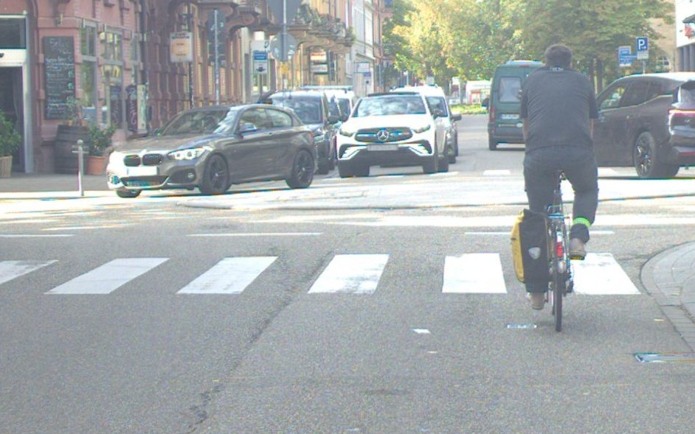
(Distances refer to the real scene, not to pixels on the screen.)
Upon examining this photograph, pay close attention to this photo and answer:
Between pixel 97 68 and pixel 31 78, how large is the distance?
8.55 meters

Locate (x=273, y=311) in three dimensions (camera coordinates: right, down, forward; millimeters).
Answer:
(-517, 659, 17812)

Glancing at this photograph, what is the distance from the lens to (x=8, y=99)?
48.3m

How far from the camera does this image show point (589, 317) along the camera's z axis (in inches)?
678

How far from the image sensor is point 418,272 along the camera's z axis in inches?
825

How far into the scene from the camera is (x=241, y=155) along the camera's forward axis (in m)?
38.9

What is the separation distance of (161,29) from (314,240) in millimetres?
35559

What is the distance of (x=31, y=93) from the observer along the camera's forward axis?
5826 centimetres

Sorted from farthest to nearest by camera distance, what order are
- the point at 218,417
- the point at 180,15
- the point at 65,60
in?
the point at 180,15, the point at 65,60, the point at 218,417

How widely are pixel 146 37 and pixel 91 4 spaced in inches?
306

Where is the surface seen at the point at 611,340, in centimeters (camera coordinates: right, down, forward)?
(164, 77, 1564)

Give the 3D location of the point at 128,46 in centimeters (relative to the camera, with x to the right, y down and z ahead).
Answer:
(-478, -372, 5548)

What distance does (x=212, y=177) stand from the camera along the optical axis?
38.5 m

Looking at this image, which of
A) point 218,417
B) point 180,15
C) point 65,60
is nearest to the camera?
point 218,417

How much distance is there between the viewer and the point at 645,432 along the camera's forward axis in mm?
11458

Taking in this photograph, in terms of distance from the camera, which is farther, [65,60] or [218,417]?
[65,60]

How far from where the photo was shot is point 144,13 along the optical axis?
5768 centimetres

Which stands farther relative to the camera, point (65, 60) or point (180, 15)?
point (180, 15)

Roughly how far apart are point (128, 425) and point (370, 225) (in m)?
15.5

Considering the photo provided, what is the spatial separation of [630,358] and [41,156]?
36.5m

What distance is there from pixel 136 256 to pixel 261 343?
26.2ft

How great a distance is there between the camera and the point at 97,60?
165 feet
